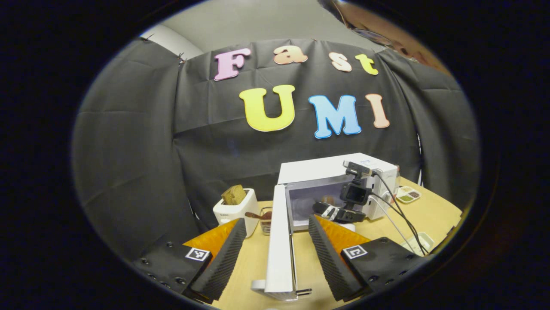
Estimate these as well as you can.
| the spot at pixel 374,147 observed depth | 80.3 cm |
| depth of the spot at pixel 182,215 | 64.3 cm |
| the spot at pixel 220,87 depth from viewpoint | 76.6 cm |
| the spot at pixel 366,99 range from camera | 78.2 cm |
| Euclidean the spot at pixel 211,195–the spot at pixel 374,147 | 118.2 cm |
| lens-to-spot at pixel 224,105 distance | 76.4 cm |
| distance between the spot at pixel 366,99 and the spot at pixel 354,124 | 28.3 cm |
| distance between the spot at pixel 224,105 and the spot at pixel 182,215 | 82.5 cm |
